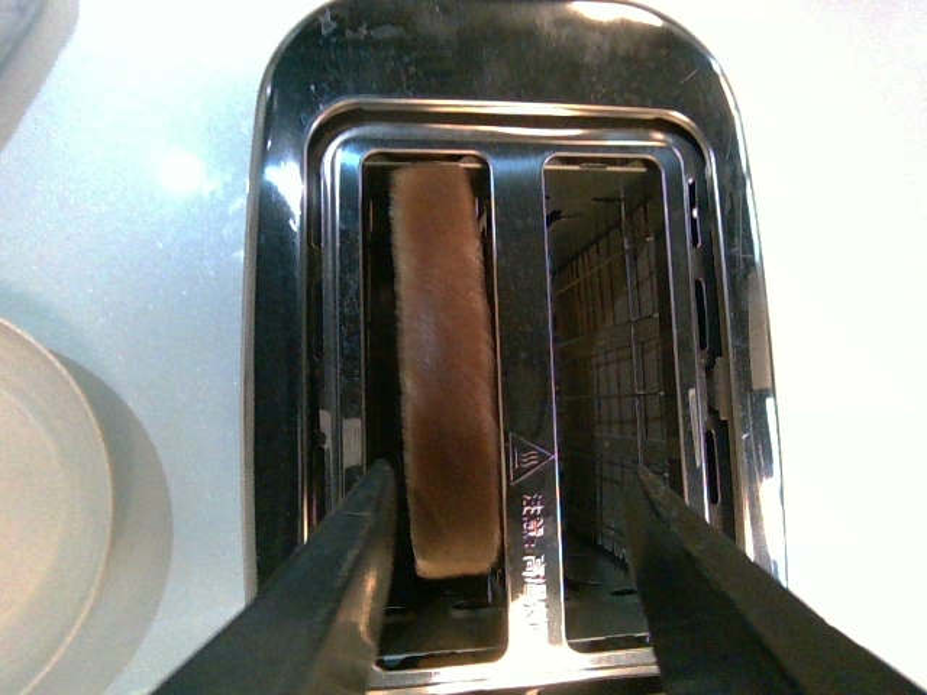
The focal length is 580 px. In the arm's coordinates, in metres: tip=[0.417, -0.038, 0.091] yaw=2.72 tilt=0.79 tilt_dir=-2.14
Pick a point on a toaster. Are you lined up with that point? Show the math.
Toaster: at (500, 89)
Spot straight below the gripper: (463, 489)
Offset right in the picture ≈ 0.008 m
Offset up in the picture ≈ 0.114 m
Picture right, in the arm's axes = (cos(yaw), sin(yaw)) = (cos(2.72), sin(2.72)) = (-0.912, 0.409)
Picture up, in the arm's axes = (-sin(yaw), cos(yaw)) = (-0.409, -0.912)
Move = offset right × picture right + offset up × picture up = 0.008 × (-0.912, 0.409) + 0.114 × (-0.409, -0.912) = (-0.054, -0.101) m
New position = tip + move = (0.417, -0.038) + (-0.054, -0.101) = (0.363, -0.139) m
Length of the move = √((-0.054)² + (-0.101)²) = 0.115 m
Lined up (within 0.02 m)? 0.115 ≥ 0.02, so no
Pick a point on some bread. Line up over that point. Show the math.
Bread: at (441, 362)
Spot straight below the gripper: (463, 489)
Offset right in the picture ≈ -0.007 m
Offset up in the picture ≈ 0.033 m
Picture right, in the arm's axes = (cos(yaw), sin(yaw)) = (cos(2.72), sin(2.72)) = (-0.912, 0.409)
Picture up, in the arm's axes = (-sin(yaw), cos(yaw)) = (-0.409, -0.912)
Move = offset right × picture right + offset up × picture up = -0.007 × (-0.912, 0.409) + 0.033 × (-0.409, -0.912) = (-0.007, -0.033) m
New position = tip + move = (0.417, -0.038) + (-0.007, -0.033) = (0.410, -0.071) m
Length of the move = √((-0.007)² + (-0.033)²) = 0.034 m
Lined up before moving (within 0.02 m)? 0.034 ≥ 0.02, so no
